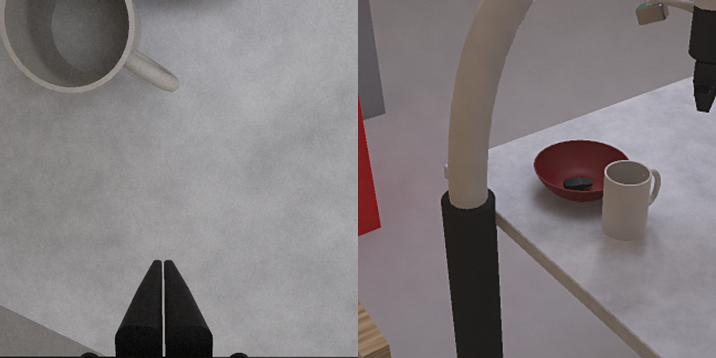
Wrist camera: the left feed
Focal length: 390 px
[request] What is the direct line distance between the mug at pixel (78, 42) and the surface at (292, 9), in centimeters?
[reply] Just about 16.5 cm.
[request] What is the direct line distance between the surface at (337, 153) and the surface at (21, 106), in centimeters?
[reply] Just about 26.8 cm.
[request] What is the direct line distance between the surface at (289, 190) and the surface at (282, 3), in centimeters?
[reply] Just about 15.3 cm.
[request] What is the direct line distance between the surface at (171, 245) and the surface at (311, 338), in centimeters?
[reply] Just about 17.8 cm.
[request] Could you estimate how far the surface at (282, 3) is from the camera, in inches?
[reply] 11.9 in from the camera.
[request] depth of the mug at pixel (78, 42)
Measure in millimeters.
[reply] I'd estimate 298 mm.
